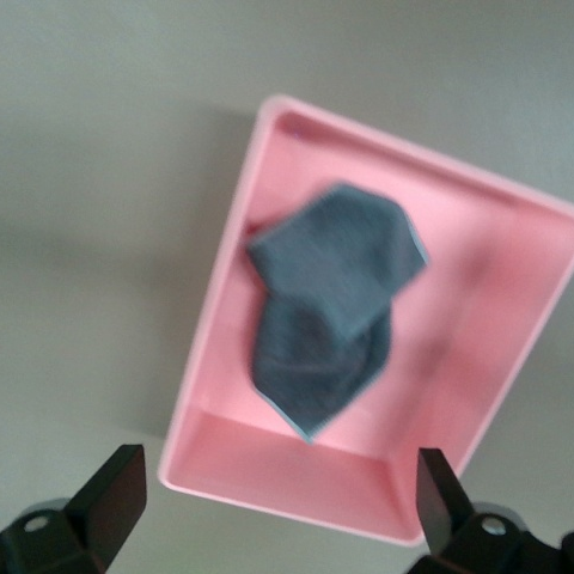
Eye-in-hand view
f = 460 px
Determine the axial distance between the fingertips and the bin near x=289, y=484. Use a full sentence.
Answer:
Only counting the approach direction, the bin near x=289, y=484 is forward of the fingertip plane by 25.4 cm.
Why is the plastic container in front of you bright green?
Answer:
The container is pink, not bright green.
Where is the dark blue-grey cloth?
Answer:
The cloth is inside the pink container.
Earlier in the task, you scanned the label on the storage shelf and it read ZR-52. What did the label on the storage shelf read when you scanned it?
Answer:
The storage shelf label read ZR-52.
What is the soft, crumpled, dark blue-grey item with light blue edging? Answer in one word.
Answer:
Cloth
